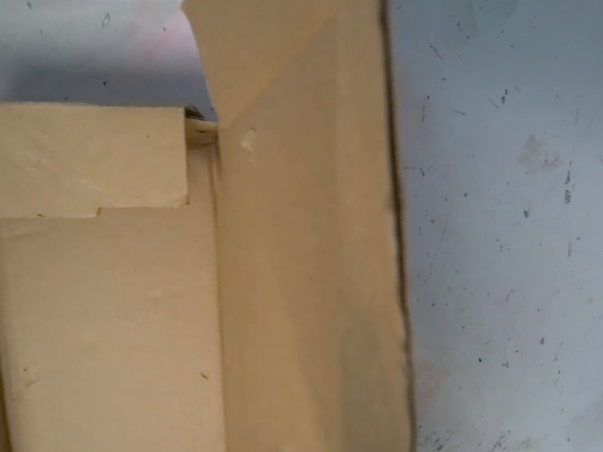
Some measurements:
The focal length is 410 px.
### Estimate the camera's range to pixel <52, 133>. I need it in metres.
0.235m

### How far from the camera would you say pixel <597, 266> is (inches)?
11.4in

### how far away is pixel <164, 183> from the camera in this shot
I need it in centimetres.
23.4cm

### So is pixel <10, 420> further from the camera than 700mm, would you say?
no

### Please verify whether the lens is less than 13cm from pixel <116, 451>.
no

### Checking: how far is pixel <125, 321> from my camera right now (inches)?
11.3in

